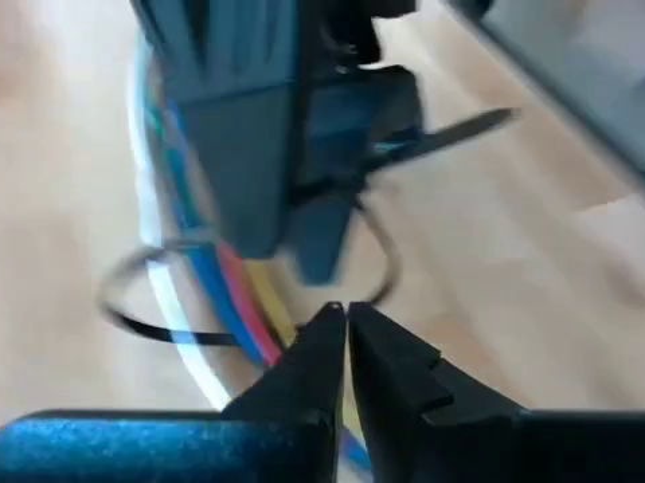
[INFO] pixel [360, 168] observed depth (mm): 134
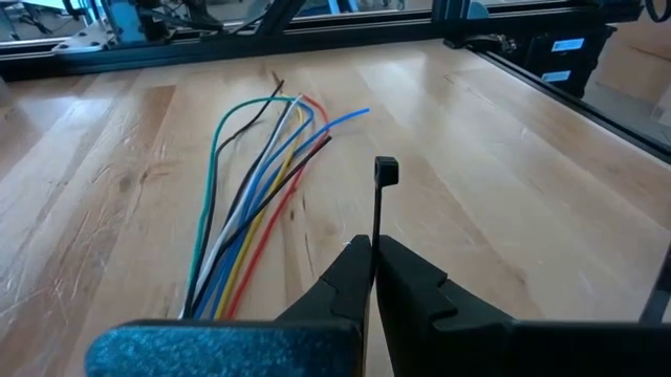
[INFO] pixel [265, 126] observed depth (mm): 260
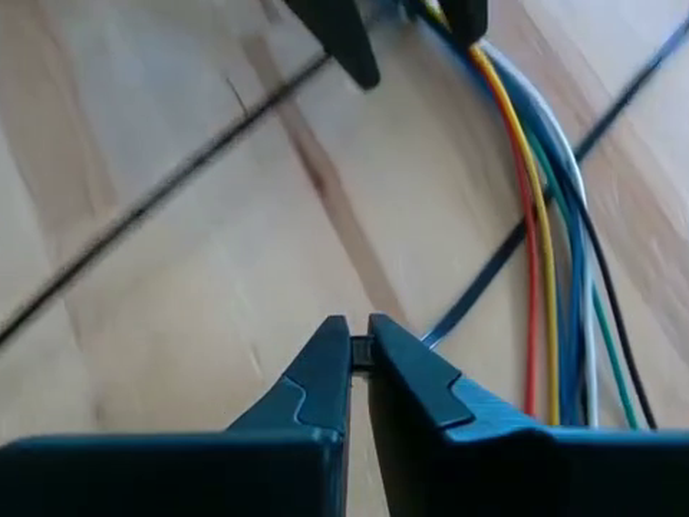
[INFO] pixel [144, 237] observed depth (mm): 152
